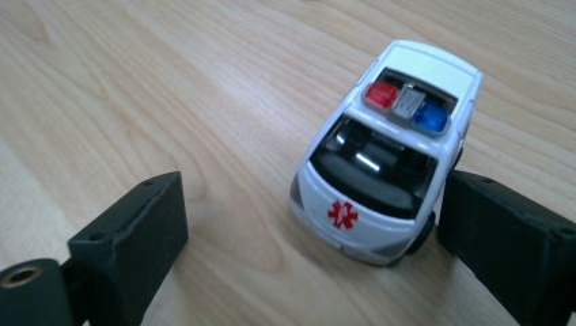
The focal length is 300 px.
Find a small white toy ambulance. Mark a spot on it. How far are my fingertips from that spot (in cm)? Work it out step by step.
Where the fingertips would meet: pixel (310, 180), depth ≈ 11.2 cm
Small white toy ambulance: pixel (385, 151), depth ≈ 8.0 cm
Ahead = object depth - fingertip depth = 8.0 - 11.2 = -3.2 cm
Right of the fingertips ≈ 1.8 cm
Down from the fingertips ≈ -1.0 cm
Straight-line distance = sqrt(ahead^2 + right^2 + down^2) = sqrt((-3.2)^2 + 1.8^2 + (-1.0)^2) = 3.8 cm
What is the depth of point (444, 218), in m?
0.084
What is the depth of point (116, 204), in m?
0.067
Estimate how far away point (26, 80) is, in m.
0.132
